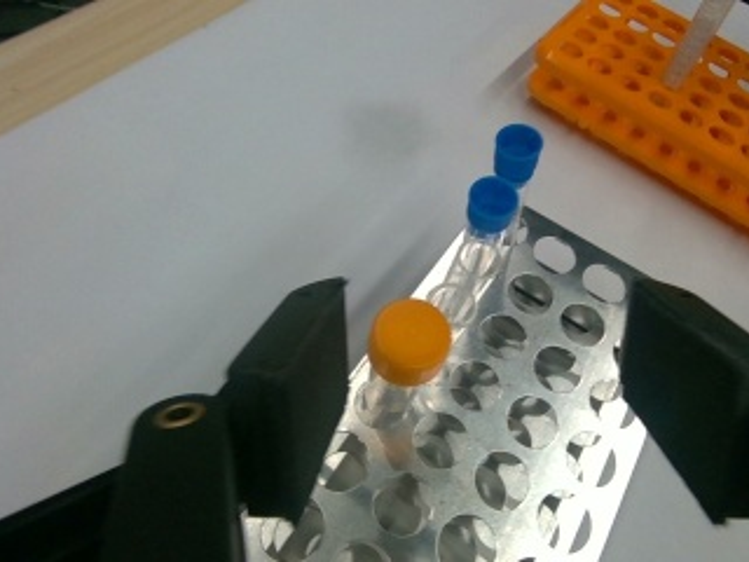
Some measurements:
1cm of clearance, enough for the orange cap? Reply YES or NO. NO
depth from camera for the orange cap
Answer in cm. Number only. 13.0
